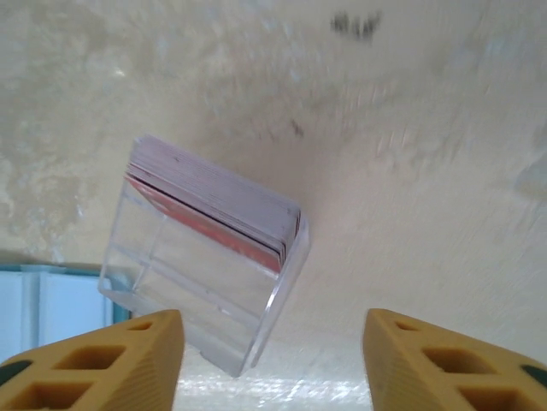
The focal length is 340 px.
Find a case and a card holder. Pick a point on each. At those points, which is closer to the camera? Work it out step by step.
Case: pixel (197, 287), depth ≈ 24.1 cm
Card holder: pixel (209, 221), depth ≈ 15.1 cm
Comparison: 15.1 < 24.1
Closer to the camera: card holder
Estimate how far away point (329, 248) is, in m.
0.218
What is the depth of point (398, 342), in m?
0.072
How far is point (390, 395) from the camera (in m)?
0.075
